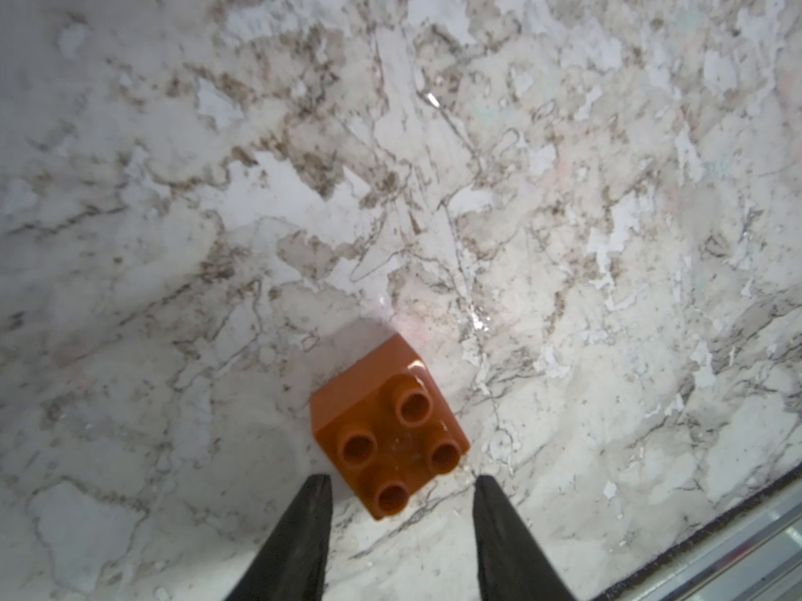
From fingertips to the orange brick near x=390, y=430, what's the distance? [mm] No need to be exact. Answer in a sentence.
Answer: The distance from the fingertips to the orange brick near x=390, y=430 is 16 millimeters.
